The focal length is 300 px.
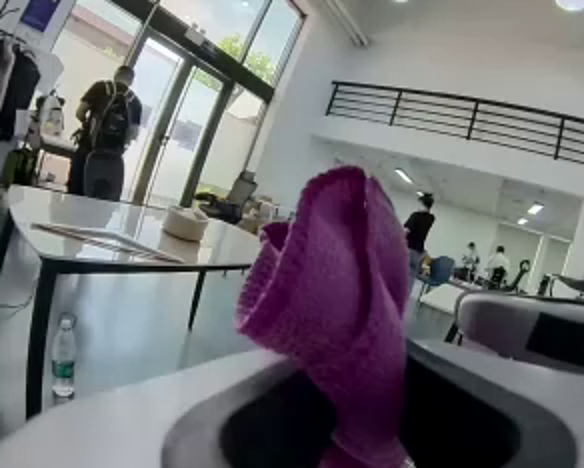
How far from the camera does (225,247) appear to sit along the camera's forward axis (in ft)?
4.442

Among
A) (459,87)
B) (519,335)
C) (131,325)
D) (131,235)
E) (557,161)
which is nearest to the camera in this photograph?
(519,335)

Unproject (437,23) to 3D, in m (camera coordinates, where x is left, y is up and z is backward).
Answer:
(-2.902, 4.441, -4.907)

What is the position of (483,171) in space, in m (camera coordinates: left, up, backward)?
(-3.147, 1.003, -4.289)

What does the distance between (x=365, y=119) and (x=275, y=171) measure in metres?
2.107

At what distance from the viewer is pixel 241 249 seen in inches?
55.06

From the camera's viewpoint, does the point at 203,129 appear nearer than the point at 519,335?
No

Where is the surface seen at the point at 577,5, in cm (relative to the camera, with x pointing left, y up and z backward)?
(-406.4, 333.4, -240.5)

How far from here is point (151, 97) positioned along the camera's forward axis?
3.963m

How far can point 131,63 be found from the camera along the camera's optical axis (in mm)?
3513

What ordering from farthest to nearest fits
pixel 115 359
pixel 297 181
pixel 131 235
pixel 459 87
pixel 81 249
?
pixel 297 181, pixel 459 87, pixel 115 359, pixel 131 235, pixel 81 249

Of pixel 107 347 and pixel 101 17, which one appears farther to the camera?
pixel 101 17

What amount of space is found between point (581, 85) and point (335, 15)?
5.082 meters

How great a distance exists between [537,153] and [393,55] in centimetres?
360.3

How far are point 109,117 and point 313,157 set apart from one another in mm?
4834

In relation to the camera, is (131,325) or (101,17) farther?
(101,17)

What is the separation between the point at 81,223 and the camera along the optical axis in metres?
0.945

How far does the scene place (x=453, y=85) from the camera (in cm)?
469.8

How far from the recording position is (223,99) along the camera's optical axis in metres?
4.788

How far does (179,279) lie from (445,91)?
17.496 feet

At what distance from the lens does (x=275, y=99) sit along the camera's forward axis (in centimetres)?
544.3

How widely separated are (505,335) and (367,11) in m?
7.925

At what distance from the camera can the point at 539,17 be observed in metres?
3.674
